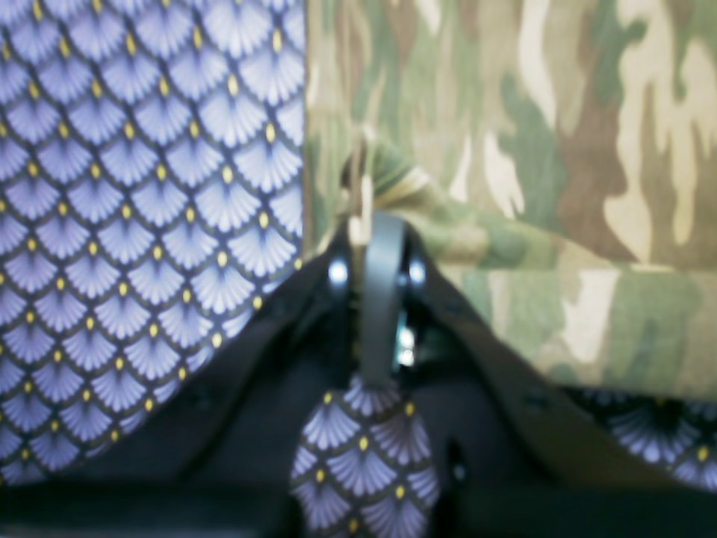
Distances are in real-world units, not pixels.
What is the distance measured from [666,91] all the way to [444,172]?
0.085 meters

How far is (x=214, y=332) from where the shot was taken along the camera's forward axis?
20.2 centimetres

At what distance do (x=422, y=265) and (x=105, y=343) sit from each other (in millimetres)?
197

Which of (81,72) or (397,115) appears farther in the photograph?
(81,72)

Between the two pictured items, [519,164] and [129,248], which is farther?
[129,248]

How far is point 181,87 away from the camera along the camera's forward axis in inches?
7.84

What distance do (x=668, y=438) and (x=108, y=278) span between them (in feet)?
0.884

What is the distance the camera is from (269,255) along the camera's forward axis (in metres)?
0.193

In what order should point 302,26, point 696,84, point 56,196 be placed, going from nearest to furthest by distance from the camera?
point 696,84
point 302,26
point 56,196

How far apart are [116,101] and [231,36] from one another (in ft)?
0.234

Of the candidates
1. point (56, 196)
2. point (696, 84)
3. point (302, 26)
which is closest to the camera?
point (696, 84)

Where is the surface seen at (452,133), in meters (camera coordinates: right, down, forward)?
(0.040, -0.057, 0.169)

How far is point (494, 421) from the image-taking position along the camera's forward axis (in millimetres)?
65

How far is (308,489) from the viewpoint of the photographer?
195 millimetres

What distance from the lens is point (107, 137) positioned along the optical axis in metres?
0.212

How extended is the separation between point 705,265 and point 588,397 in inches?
2.63

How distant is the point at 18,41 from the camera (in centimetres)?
22.2

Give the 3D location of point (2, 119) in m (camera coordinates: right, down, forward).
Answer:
(-0.198, -0.083, 0.227)

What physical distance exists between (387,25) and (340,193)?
0.074m

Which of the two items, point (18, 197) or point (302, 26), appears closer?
point (302, 26)

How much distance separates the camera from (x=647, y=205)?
6.00 inches

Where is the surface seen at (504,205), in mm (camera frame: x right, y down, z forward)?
(60, -26, 165)

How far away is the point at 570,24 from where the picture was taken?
0.504 ft
